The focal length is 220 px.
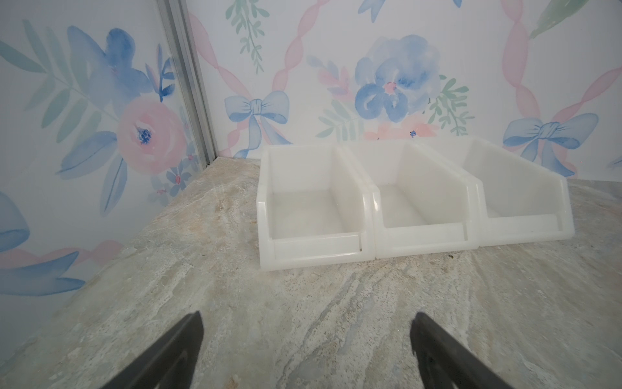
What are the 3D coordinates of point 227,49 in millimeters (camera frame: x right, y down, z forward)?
(-153, -271, 425)

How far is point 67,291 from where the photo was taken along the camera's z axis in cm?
27.4

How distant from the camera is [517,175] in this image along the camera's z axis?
0.31 m

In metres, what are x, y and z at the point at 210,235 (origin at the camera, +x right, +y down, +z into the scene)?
(-0.132, 0.047, 0.301)

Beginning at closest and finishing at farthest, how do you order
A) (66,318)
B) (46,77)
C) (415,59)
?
(66,318)
(46,77)
(415,59)

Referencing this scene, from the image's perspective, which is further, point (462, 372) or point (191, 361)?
point (191, 361)

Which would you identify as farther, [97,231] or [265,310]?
[97,231]

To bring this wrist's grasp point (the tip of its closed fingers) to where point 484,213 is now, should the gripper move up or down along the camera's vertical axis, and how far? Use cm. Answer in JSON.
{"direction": "up", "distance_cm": 3.5}

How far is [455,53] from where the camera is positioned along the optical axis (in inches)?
14.94

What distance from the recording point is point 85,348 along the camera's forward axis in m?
0.19

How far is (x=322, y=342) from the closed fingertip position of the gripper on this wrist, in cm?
12.1

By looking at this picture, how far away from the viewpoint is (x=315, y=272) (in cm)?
25.4

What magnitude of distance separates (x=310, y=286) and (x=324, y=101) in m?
0.35

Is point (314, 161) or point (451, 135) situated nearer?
point (314, 161)

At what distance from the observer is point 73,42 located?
0.862 ft

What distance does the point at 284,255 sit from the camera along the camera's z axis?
23.4 cm

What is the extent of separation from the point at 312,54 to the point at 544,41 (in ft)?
1.24

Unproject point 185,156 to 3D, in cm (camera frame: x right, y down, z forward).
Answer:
(-26.1, -8.7, 47.2)

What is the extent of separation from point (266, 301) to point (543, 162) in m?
0.59

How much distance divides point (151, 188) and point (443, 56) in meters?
0.56

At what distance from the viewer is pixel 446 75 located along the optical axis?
39.6 cm

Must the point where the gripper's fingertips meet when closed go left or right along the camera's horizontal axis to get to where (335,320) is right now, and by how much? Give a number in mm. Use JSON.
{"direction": "right", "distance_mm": 28}

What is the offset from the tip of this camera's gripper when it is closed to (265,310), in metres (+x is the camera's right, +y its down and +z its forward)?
(-0.039, 0.052, 0.123)

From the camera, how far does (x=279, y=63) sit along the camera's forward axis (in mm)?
424

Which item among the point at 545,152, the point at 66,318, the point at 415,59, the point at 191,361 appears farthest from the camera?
the point at 545,152

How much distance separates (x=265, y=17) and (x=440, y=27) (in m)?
0.30

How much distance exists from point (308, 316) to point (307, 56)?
0.41 meters
